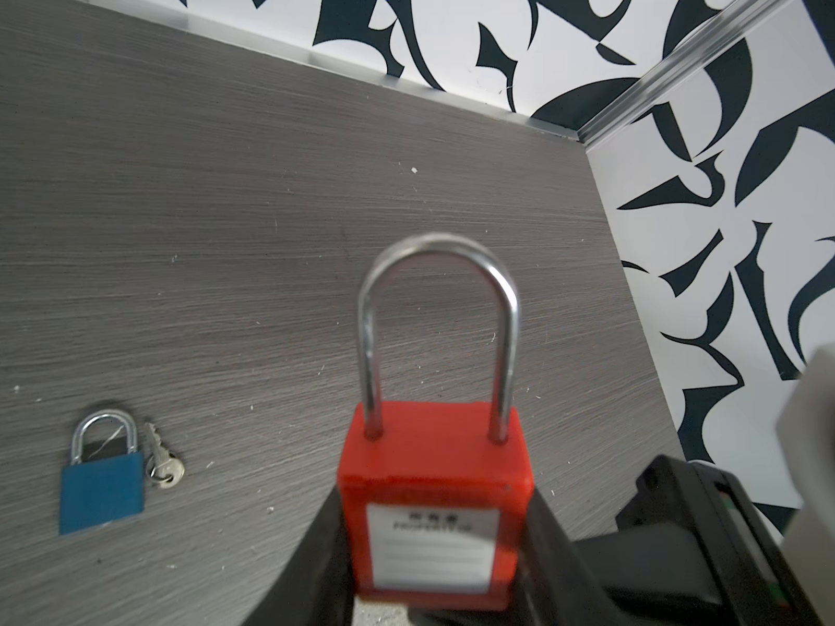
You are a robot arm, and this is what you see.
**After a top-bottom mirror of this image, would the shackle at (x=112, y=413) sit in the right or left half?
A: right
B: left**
B

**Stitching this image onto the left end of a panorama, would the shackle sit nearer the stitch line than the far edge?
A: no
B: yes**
A

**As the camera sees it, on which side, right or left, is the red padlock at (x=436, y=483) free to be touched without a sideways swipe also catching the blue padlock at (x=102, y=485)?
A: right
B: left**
A

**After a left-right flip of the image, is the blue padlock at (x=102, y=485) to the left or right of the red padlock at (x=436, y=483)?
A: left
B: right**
B

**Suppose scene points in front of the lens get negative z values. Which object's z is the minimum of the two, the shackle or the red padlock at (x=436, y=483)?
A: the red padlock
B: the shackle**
B

